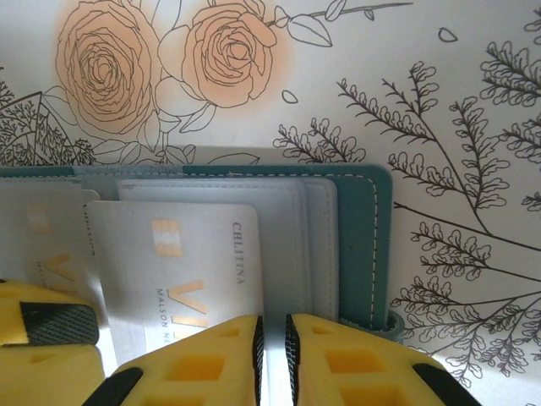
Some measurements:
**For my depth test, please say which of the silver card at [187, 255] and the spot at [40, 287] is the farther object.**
spot at [40, 287]

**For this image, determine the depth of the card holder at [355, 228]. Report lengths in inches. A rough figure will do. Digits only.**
3

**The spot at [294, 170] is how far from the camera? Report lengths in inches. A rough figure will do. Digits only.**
3

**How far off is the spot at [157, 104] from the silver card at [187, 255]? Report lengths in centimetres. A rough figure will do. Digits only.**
5

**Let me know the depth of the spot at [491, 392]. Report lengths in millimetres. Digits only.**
89

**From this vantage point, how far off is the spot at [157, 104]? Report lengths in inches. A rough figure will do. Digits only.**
4

